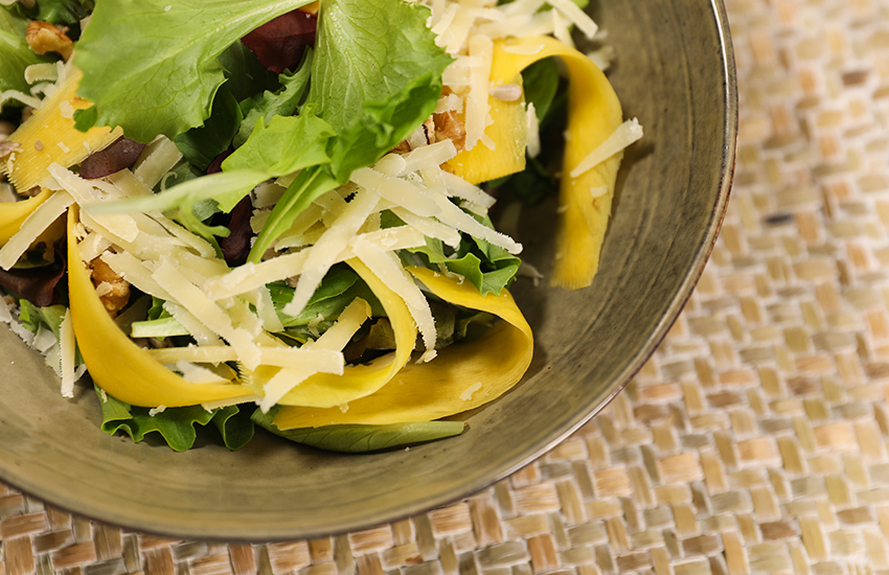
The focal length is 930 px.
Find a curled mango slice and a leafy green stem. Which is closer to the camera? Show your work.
Curled mango slice: pixel (445, 372), depth ≈ 20.6 cm
Leafy green stem: pixel (292, 207), depth ≈ 18.5 cm
Compare the depths: 18.5 < 20.6
Closer to the camera: leafy green stem
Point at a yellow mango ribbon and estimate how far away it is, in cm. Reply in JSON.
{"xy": [577, 144], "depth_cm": 22.3}
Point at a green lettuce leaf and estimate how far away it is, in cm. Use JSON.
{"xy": [363, 435], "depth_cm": 20.1}
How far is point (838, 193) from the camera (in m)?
0.26
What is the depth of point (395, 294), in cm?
18.9
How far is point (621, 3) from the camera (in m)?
0.22
